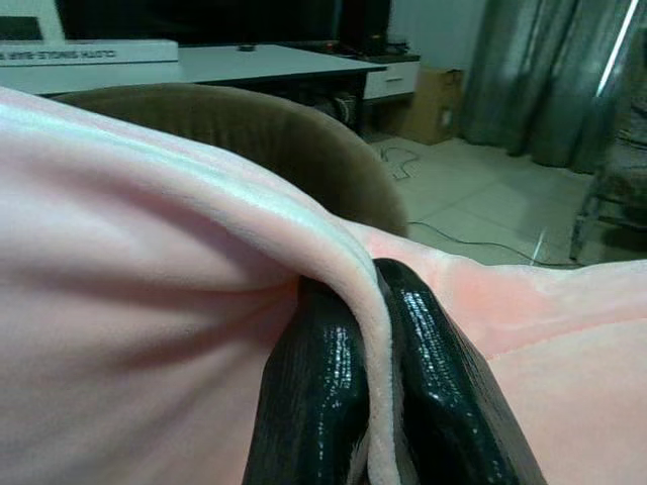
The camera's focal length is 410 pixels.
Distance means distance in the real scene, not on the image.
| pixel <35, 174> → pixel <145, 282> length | 26mm. |
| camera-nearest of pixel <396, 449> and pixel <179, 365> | Pixel <396, 449>. |
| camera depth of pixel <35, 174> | 71mm. |
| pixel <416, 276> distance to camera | 72mm. |
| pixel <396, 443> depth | 61mm. |
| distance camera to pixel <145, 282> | 77mm. |
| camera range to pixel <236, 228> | 69mm. |
